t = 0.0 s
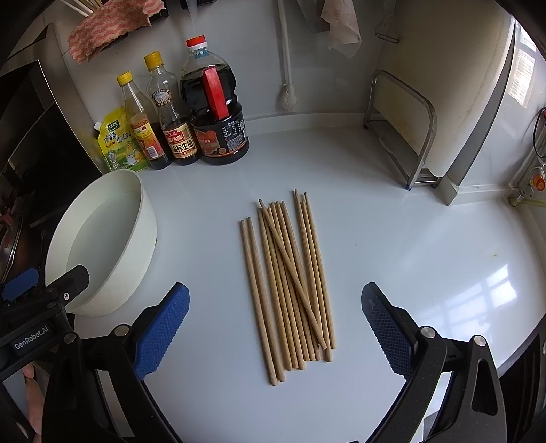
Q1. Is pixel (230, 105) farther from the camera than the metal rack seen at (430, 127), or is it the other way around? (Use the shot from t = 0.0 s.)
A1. pixel (230, 105)

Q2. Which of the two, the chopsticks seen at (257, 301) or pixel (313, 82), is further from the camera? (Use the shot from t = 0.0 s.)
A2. pixel (313, 82)

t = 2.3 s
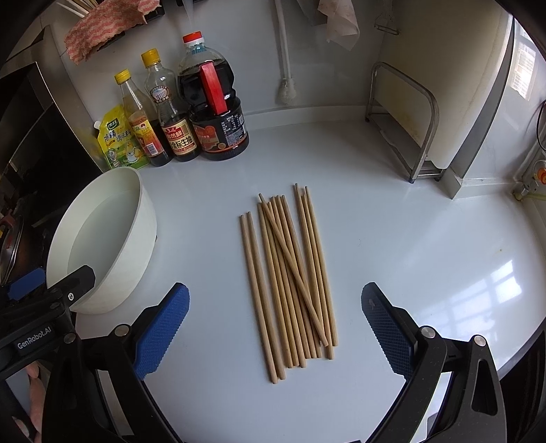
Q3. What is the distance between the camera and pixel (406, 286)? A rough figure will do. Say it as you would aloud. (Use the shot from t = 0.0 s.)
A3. ten inches

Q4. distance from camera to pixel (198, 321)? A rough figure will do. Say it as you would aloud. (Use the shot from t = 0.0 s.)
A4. ten inches

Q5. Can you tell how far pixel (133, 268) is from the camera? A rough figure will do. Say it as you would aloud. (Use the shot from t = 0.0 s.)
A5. ten inches

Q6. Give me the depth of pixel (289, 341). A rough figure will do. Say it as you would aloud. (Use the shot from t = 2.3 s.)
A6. nine inches

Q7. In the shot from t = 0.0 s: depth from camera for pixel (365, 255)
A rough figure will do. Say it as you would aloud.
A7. eleven inches

